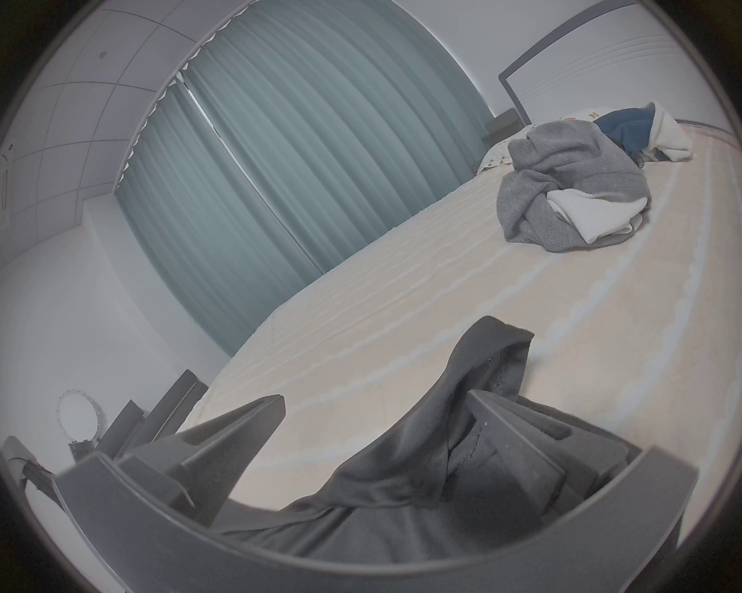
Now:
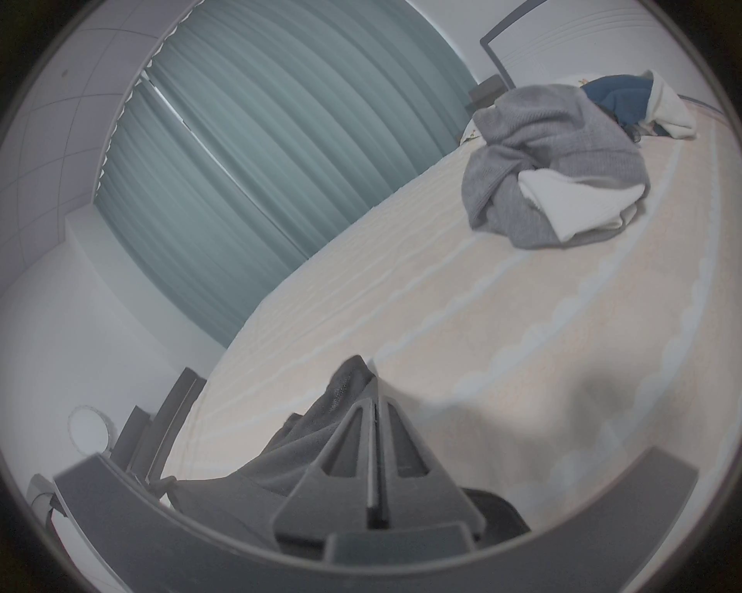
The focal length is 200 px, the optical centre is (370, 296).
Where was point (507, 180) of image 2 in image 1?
[538, 198]
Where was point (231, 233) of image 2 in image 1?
[250, 242]
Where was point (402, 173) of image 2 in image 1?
[421, 199]
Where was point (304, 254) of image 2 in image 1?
[320, 270]
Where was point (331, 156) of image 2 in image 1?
[354, 177]
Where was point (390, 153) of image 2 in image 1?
[411, 179]
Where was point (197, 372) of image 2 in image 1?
[197, 376]
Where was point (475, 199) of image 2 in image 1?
[511, 214]
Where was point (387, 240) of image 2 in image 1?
[418, 253]
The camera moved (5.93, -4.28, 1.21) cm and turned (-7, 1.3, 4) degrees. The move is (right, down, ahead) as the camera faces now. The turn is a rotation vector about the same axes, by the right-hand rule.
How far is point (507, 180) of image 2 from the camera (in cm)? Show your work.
Match in image 1: (538, 198)
Lens distortion: too large to triangulate
Depth by eye ≈ 18.0 cm
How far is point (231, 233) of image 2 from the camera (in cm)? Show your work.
Match in image 1: (250, 242)
Lens distortion: too large to triangulate
Depth by eye ≈ 132.2 cm
